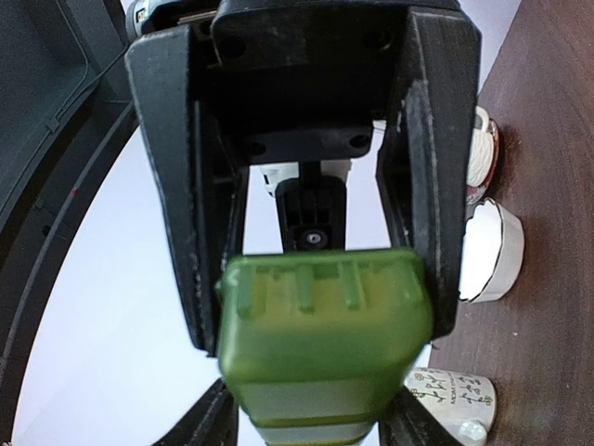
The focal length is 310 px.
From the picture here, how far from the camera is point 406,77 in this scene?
67mm

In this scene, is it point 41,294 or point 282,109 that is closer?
point 282,109

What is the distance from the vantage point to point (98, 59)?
1.908 meters

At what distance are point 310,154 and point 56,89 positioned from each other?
2858 millimetres

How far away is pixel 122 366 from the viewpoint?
59.1 cm

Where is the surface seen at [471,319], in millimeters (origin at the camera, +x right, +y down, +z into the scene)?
(251, 131, 417)

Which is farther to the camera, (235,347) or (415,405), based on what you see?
(415,405)

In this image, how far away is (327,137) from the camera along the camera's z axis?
4.31 inches

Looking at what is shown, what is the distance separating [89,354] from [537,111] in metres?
0.996

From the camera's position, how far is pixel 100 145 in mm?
2177

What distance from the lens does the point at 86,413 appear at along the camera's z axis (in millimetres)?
538

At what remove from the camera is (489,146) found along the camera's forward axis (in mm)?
435

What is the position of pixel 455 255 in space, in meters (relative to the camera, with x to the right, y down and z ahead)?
(0.030, 0.005, 0.057)

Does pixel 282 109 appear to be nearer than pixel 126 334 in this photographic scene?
Yes

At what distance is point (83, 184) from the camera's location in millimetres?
2143

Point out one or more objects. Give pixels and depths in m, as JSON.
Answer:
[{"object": "pill box", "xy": [323, 334], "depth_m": 0.049}]

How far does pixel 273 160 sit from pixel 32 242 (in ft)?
10.402

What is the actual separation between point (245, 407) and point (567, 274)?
1.006ft
